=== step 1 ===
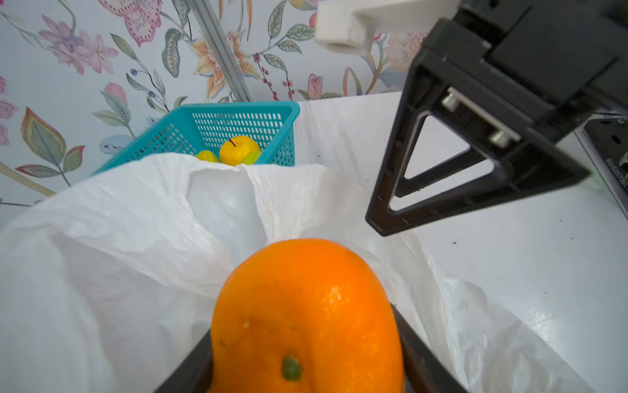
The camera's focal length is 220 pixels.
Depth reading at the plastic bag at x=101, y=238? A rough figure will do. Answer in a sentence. The distance from the camera to the plastic bag at x=101, y=238 is 120 millimeters.
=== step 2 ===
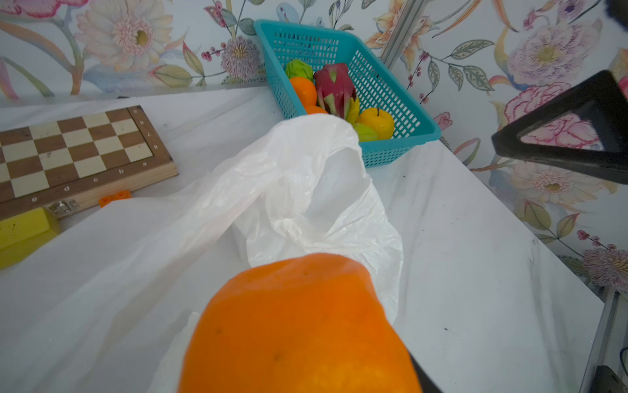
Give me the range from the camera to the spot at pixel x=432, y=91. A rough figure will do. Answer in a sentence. The camera sees the spot at pixel x=432, y=91 at a depth of 640 millimeters.
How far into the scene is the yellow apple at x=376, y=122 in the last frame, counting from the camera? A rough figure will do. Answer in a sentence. The distance between the lens and the yellow apple at x=376, y=122 in the last frame is 428 millimeters.
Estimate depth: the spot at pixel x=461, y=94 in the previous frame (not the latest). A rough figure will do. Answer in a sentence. Relative to the camera, the spot at pixel x=461, y=94 in the previous frame (not the latest) sits at a depth of 76 millimeters.
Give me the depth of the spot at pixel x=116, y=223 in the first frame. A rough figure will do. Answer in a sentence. The camera's distance to the spot at pixel x=116, y=223 in the first frame comes out to 127 millimeters.
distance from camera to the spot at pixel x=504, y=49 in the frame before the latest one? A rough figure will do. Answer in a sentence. The picture puts the spot at pixel x=504, y=49 in the frame before the latest one at a depth of 72 millimeters.
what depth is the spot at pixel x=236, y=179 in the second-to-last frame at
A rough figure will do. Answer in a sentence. Looking through the camera, the spot at pixel x=236, y=179 in the second-to-last frame is about 171 millimeters away.
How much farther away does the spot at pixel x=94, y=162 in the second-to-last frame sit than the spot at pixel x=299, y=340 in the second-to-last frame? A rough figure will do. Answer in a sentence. Measured from the camera, the spot at pixel x=94, y=162 in the second-to-last frame sits behind the spot at pixel x=299, y=340 in the second-to-last frame by 358 millimeters.
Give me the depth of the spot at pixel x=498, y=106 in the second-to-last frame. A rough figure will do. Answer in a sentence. The spot at pixel x=498, y=106 in the second-to-last frame sits 72 millimeters from the camera.
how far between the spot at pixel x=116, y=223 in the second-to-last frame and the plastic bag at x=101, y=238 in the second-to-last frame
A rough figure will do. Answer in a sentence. The real-world distance between the spot at pixel x=116, y=223 in the second-to-last frame and the plastic bag at x=101, y=238 in the second-to-last frame is approximately 10 millimeters.
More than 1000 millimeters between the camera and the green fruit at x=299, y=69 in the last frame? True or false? false
